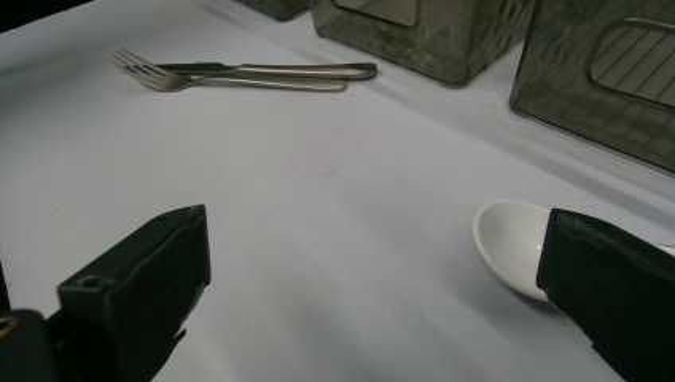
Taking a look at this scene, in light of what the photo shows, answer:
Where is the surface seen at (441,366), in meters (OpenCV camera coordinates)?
(0.037, 0.063, 0.122)

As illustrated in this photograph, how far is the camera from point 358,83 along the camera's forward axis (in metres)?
0.24

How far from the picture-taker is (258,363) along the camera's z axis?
132 mm

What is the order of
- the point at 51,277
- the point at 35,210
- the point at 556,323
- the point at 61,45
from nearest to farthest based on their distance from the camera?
the point at 556,323 → the point at 51,277 → the point at 35,210 → the point at 61,45

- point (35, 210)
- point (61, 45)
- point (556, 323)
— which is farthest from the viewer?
point (61, 45)

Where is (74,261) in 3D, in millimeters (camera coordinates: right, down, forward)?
(-137, 37, 178)

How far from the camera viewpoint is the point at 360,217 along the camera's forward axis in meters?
0.17

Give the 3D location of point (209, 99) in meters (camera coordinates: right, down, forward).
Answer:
(-0.096, -0.069, 0.259)

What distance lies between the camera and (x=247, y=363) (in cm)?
13.3

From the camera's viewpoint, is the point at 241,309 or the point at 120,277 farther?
the point at 241,309

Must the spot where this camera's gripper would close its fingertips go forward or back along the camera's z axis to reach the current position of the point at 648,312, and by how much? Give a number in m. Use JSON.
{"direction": "back", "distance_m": 0.050}

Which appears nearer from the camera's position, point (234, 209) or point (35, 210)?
point (234, 209)

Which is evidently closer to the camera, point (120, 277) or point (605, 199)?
point (120, 277)

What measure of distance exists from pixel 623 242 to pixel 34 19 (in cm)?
62.2

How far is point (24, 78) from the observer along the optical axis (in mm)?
332

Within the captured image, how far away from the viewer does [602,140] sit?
173mm

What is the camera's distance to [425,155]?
190 mm

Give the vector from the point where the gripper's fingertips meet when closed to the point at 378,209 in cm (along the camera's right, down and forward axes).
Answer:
(1.1, 0.3, 5.9)

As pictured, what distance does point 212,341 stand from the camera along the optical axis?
140 mm

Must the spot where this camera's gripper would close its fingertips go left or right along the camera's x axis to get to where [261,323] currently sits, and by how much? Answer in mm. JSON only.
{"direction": "left", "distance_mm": 40}

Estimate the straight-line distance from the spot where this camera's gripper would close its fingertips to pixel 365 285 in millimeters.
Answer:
48

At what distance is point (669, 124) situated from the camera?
14.9 centimetres

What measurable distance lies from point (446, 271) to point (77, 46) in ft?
1.42

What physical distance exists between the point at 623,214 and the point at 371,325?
4.72 inches

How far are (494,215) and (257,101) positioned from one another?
0.585 feet

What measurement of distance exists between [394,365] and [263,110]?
0.591 ft

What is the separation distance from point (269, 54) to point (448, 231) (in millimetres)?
216
